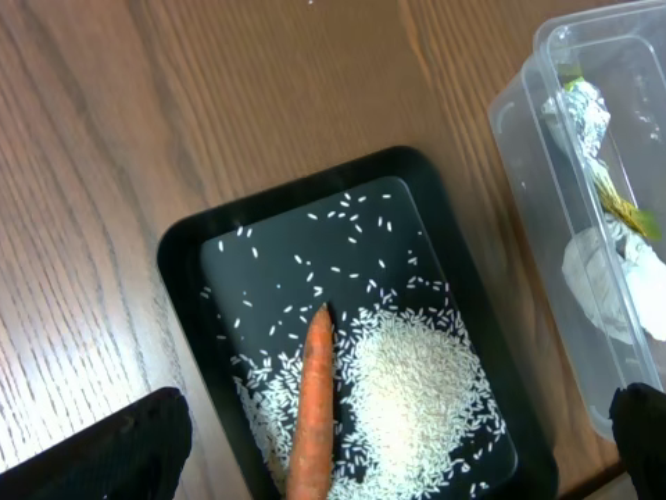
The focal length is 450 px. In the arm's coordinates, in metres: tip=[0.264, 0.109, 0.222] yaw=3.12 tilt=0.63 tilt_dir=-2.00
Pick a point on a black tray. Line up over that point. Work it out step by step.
Black tray: pixel (393, 174)
Where the gripper would land: (306, 337)
Error right in the picture ≈ 0.060 m
Error up in the picture ≈ 0.119 m
Picture right, in the arm's axes = (cos(yaw), sin(yaw)) = (cos(3.12), sin(3.12)) = (-1.000, 0.022)
Picture up, in the arm's axes = (-sin(yaw), cos(yaw)) = (-0.022, -1.000)
Move = error right × picture right + error up × picture up = 0.060 × (-1.000, 0.022) + 0.119 × (-0.022, -1.000) = (-0.063, -0.118) m
Target = tip + move = (0.264, 0.109) + (-0.063, -0.118) = (0.201, -0.009) m
Distance to move = √((-0.063)² + (-0.118)²) = 0.134 m
Lined up already (within 0.02 m)? 0.134 ≥ 0.02, so no
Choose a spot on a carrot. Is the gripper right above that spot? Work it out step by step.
Carrot: pixel (314, 436)
Where the gripper would land: (306, 337)
Error right in the picture ≈ 0.006 m
Error up in the picture ≈ -0.062 m
Picture right, in the arm's axes = (cos(yaw), sin(yaw)) = (cos(3.12), sin(3.12)) = (-1.000, 0.022)
Picture up, in the arm's axes = (-sin(yaw), cos(yaw)) = (-0.022, -1.000)
Move = error right × picture right + error up × picture up = 0.006 × (-1.000, 0.022) + (-0.062) × (-0.022, -1.000) = (-0.005, 0.062) m
Target = tip + move = (0.264, 0.109) + (-0.005, 0.062) = (0.259, 0.171) m
Distance to move = √((-0.005)² + 0.062²) = 0.062 m
Lined up (within 0.02 m)? 0.062 ≥ 0.02, so no
